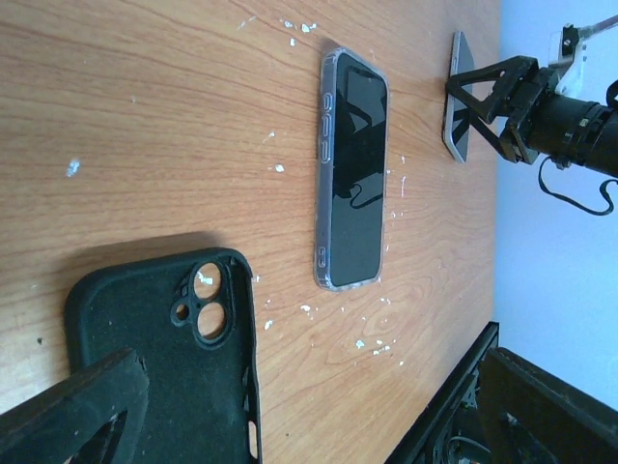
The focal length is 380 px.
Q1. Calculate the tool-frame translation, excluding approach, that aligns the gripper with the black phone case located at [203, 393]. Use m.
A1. 0.047 m to the left, 0.062 m down.

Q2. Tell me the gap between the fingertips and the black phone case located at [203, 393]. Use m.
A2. 0.091 m.

